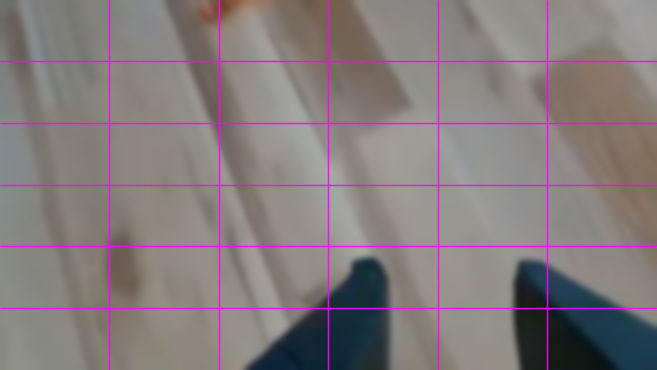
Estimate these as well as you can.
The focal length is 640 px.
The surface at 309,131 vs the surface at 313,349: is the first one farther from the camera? yes
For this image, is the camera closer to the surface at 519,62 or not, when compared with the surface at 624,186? no
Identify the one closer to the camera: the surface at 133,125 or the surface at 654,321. the surface at 654,321
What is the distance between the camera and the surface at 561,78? about 0.249m
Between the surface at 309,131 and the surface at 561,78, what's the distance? about 0.111m
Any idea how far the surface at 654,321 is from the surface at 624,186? about 0.049m
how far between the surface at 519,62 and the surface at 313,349 about 0.214m
